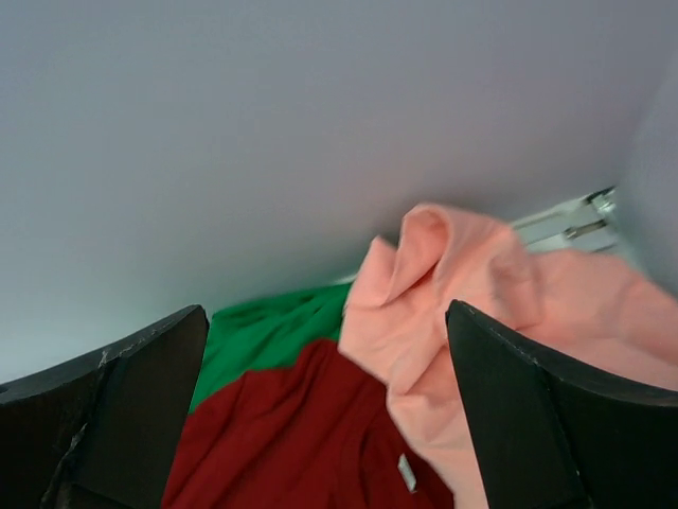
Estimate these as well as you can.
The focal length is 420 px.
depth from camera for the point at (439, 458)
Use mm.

331 mm.

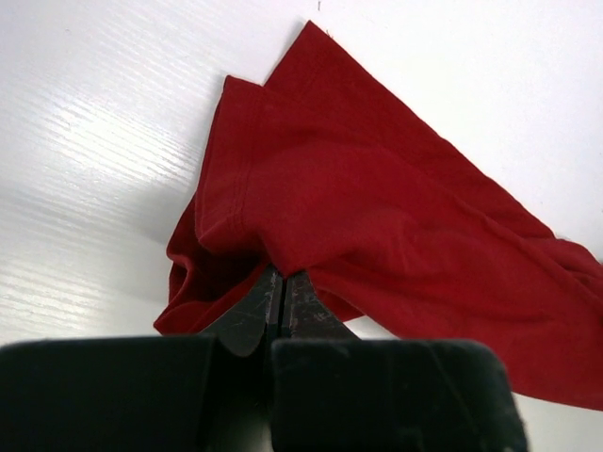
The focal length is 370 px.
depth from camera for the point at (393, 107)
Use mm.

270 mm.

